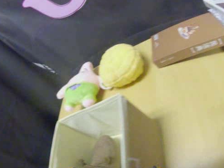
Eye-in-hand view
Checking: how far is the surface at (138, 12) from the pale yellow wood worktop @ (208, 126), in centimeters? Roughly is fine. 66cm
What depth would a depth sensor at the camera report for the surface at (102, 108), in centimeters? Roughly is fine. 27cm
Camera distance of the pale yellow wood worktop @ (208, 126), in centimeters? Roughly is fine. 26cm
